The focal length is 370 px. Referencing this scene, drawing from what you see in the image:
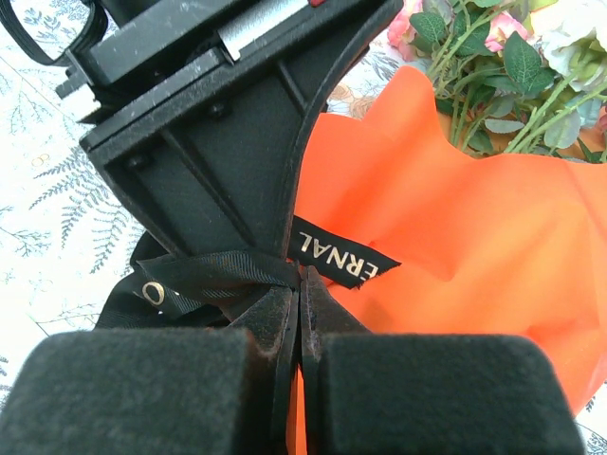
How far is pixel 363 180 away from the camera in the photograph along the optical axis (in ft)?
0.777

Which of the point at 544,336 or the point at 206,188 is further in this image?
the point at 544,336

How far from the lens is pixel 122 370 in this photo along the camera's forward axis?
32 millimetres

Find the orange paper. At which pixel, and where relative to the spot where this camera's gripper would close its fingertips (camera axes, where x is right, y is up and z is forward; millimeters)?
(474, 237), offset (98, 13, 63)

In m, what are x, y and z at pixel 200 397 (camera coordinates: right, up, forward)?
(-0.009, -0.014, 0.031)

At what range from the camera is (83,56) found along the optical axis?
9.8 cm

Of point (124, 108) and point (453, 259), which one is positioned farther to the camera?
point (453, 259)

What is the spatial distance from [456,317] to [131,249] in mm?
208

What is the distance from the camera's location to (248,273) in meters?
0.126

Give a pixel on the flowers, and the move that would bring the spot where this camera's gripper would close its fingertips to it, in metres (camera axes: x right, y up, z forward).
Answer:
[512,57], offset (0.187, 0.170, 0.182)

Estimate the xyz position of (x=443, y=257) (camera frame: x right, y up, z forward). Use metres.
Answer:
(0.075, -0.017, 0.202)

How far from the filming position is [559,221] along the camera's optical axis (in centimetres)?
21.6

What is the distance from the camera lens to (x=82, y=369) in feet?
0.107

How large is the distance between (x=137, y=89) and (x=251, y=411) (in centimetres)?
10.1

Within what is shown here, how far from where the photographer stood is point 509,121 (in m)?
0.311

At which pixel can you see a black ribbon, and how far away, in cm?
[341,254], 19.6 cm

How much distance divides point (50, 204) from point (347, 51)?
255 mm

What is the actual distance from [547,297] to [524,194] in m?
0.069

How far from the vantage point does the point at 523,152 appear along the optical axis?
0.958 ft

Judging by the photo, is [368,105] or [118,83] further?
[368,105]
